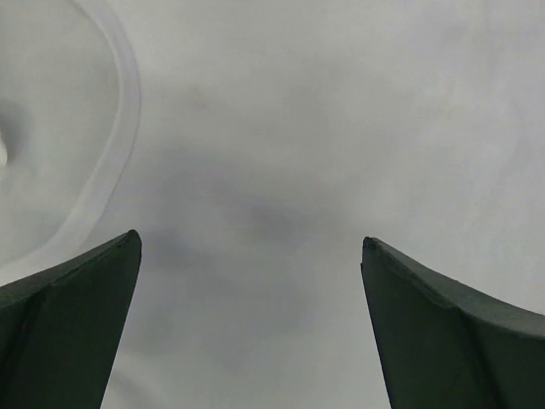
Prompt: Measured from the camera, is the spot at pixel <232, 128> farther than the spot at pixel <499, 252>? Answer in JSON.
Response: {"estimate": false}

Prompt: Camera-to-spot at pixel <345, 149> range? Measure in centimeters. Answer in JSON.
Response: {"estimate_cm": 25.0}

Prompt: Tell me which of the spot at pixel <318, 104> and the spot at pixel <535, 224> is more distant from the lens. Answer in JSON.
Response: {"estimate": "spot at pixel <535, 224>"}

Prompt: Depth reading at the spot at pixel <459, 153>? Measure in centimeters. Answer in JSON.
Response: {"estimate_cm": 28.7}

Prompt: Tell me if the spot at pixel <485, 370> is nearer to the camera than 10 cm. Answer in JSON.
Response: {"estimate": true}

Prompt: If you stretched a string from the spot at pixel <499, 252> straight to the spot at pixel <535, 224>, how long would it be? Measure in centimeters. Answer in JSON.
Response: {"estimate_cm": 4.5}

